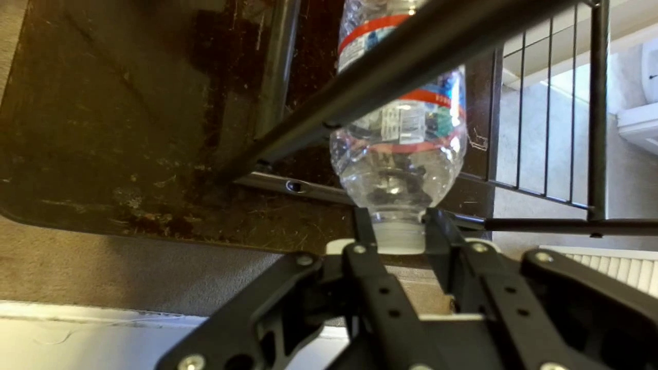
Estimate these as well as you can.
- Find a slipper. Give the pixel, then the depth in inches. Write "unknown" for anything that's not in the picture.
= unknown
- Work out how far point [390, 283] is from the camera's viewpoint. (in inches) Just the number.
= 3.9
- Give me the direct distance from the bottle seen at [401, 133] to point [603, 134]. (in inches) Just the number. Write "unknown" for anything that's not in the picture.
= 10.7
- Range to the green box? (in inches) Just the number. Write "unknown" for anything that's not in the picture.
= unknown
